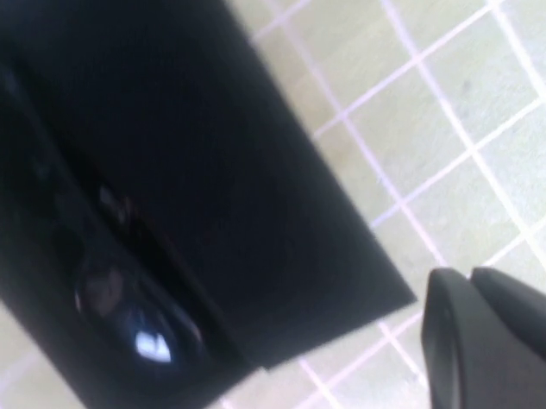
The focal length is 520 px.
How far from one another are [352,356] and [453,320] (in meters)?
0.17

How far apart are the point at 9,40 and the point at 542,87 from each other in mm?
230

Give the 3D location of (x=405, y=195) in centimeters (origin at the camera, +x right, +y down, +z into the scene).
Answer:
(6.4, -0.4, 25.5)

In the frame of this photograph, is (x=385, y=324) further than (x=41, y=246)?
Yes

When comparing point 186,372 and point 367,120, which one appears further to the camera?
point 367,120

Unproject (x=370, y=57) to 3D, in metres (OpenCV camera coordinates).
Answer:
(0.045, -0.069, 0.247)

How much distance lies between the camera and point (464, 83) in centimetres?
25.1

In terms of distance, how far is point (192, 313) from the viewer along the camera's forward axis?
19.9cm

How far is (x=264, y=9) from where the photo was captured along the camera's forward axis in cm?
24.1

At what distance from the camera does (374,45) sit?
24.6 cm

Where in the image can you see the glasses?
(126, 321)

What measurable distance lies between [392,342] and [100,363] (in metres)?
0.14

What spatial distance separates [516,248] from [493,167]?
42 millimetres

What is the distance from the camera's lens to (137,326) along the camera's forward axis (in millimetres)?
198

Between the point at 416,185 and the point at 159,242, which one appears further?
the point at 416,185

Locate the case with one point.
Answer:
(222,186)

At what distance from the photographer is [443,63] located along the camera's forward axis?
0.819 feet

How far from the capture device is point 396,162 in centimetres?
25.3

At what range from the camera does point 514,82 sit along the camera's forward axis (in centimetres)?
25.3
